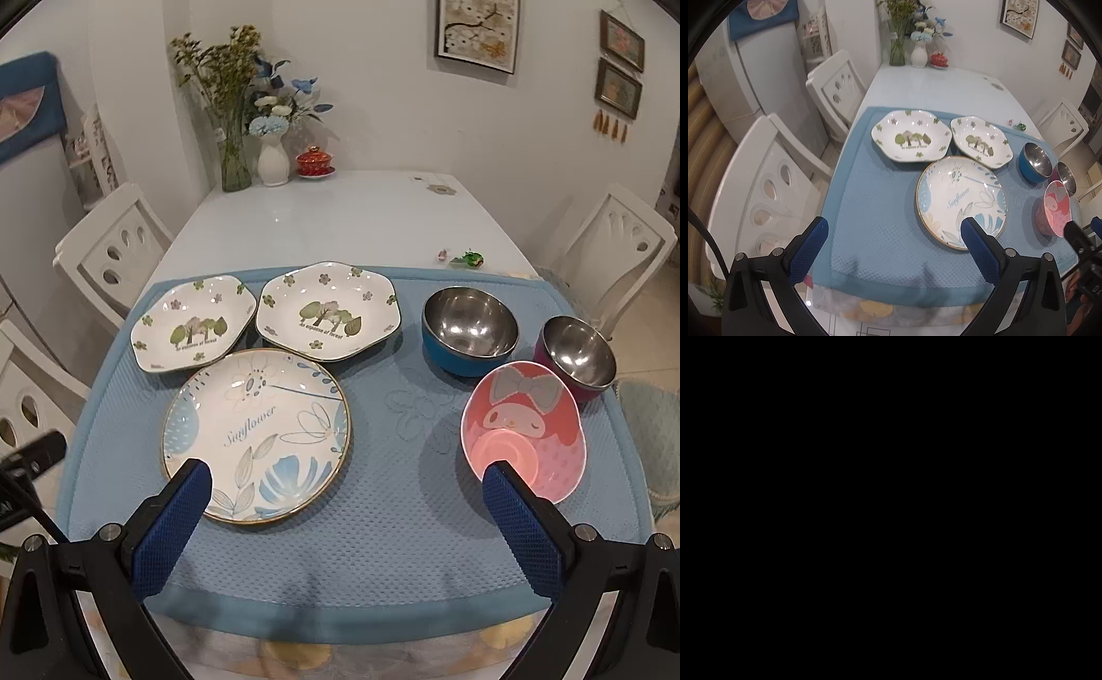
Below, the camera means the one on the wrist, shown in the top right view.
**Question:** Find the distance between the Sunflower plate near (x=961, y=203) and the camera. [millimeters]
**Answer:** Its depth is about 297 millimeters.

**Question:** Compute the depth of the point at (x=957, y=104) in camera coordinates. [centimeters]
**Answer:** It's about 52.7 centimeters away.

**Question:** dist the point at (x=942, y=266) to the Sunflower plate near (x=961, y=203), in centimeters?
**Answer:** About 13.2 centimeters, straight-line.

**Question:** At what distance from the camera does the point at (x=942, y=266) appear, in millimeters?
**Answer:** 237 millimeters.

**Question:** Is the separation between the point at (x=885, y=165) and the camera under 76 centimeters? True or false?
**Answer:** True

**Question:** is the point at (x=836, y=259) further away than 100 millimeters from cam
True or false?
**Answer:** True

